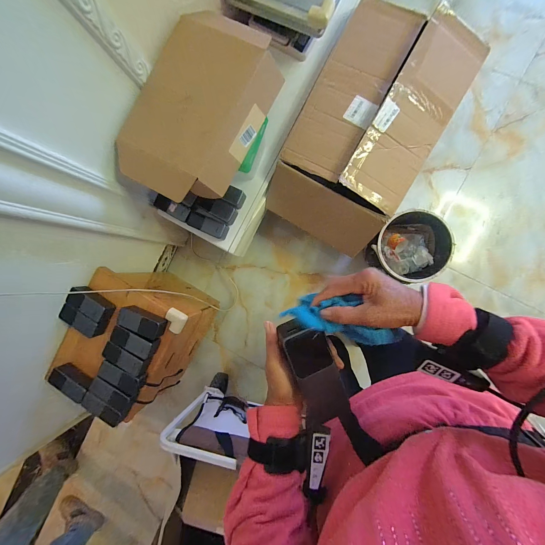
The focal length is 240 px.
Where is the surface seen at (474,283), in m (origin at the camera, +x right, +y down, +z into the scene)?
(0.859, 0.047, 1.030)

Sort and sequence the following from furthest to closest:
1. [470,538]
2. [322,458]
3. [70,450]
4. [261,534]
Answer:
[70,450], [322,458], [261,534], [470,538]

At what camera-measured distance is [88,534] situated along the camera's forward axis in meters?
1.158

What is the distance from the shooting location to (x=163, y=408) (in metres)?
1.307

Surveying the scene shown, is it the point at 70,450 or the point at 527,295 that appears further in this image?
the point at 70,450

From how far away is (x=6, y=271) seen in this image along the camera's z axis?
625mm

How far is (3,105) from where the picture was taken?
0.490 metres

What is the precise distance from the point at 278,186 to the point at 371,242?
0.368 metres

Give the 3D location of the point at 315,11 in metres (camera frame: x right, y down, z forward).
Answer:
(0.115, -0.696, 0.646)

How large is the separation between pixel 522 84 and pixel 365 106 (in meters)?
0.855

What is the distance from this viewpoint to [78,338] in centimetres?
76.7

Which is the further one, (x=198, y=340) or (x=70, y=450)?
(x=70, y=450)

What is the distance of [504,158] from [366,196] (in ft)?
2.639

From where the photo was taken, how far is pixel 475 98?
3.403 ft

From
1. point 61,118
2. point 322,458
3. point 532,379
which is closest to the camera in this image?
point 532,379

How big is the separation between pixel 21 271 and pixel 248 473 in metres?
0.809

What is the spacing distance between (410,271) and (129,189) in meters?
0.996

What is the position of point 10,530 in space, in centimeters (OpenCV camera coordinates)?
(-97.9, 96.4, 90.4)

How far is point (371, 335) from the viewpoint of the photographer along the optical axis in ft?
0.934

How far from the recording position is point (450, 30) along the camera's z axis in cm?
65.6

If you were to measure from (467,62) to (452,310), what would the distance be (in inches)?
31.97

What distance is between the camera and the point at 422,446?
0.767ft

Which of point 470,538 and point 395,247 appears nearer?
point 470,538
